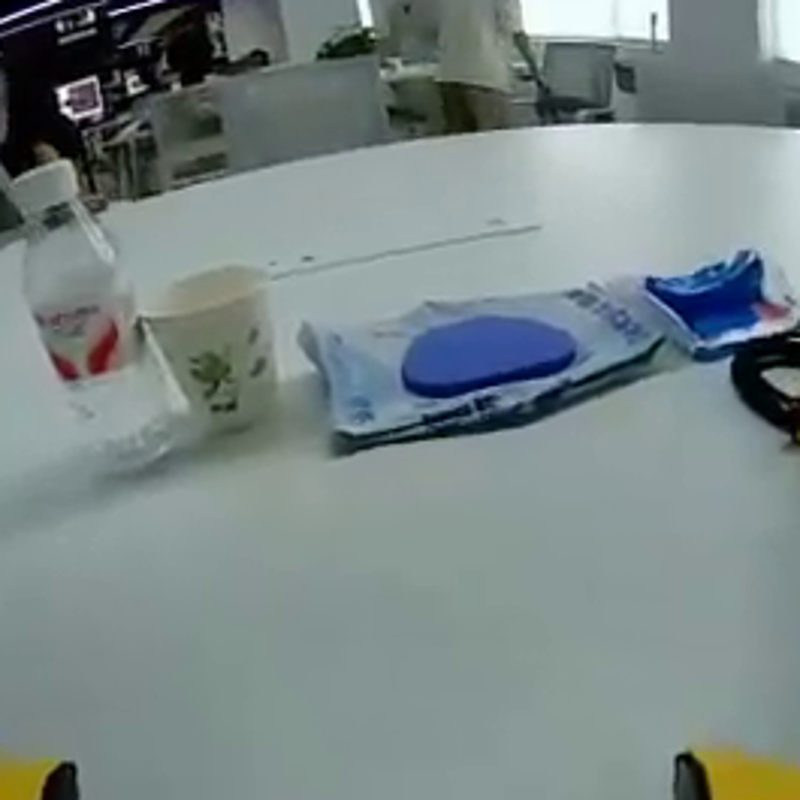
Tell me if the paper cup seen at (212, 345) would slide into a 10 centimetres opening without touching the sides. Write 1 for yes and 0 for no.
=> 1
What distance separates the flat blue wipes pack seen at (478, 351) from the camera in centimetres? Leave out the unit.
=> 37.7
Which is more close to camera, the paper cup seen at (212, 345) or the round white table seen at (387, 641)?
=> round white table
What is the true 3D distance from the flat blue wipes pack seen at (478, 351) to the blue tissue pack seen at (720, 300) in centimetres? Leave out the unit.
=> 19.2
